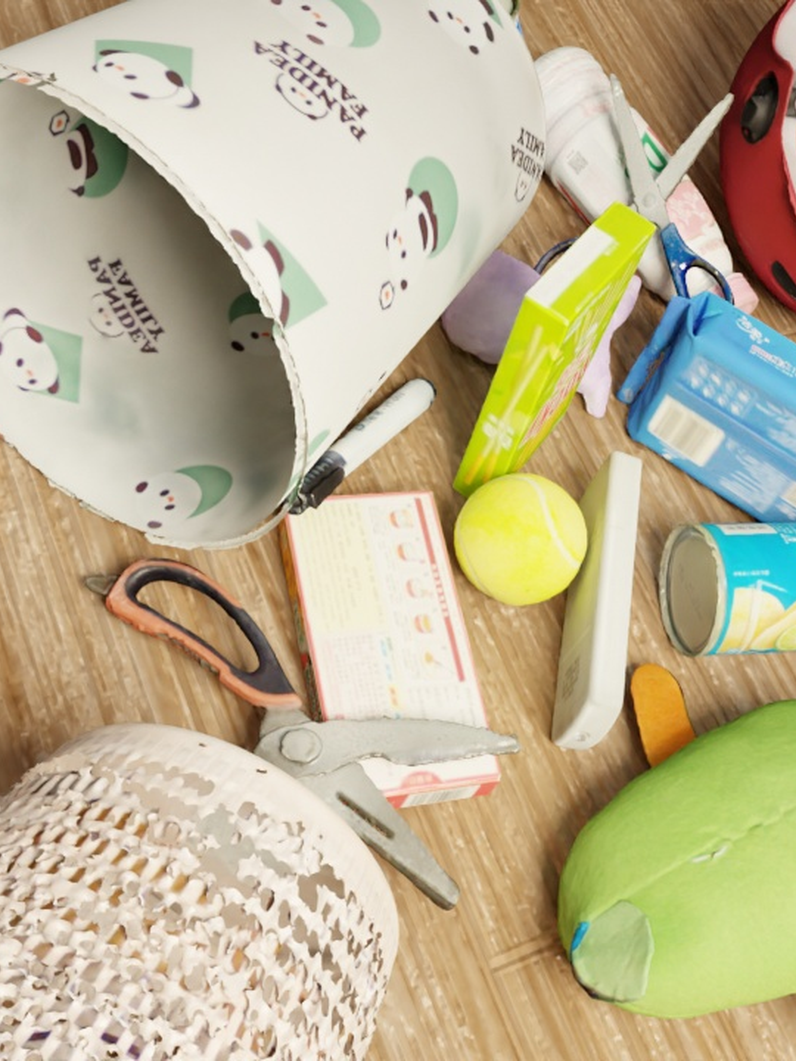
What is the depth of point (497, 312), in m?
0.741
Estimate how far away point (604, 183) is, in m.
0.787
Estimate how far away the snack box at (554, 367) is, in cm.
67.3
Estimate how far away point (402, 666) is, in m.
0.630
